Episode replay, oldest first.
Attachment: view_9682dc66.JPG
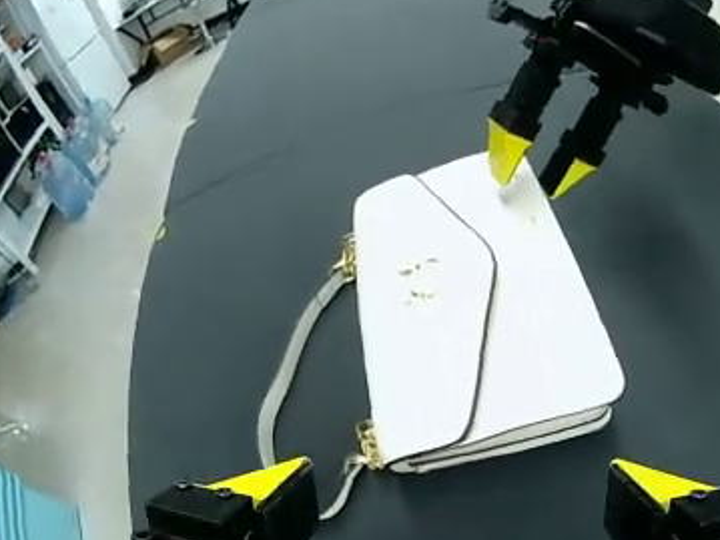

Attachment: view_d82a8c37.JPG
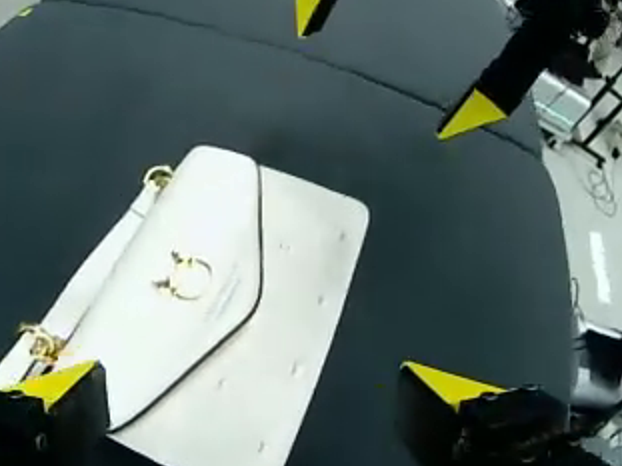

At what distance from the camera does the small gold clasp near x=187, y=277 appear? 23.3 cm or so.
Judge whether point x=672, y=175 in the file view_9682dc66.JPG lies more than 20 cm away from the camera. yep
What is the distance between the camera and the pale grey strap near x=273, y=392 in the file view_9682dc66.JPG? Depth: 31.1 cm.
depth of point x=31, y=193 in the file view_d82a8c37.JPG Somewhere near 28.4 cm.
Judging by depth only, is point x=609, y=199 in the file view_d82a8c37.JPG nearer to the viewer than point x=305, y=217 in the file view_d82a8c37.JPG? nope
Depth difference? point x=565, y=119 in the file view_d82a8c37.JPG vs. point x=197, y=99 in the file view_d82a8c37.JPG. That's about 141.2 cm.
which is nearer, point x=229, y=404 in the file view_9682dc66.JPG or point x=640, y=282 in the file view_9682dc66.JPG The nearer one is point x=640, y=282 in the file view_9682dc66.JPG.
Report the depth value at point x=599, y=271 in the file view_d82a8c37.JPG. Around 164.1 cm.
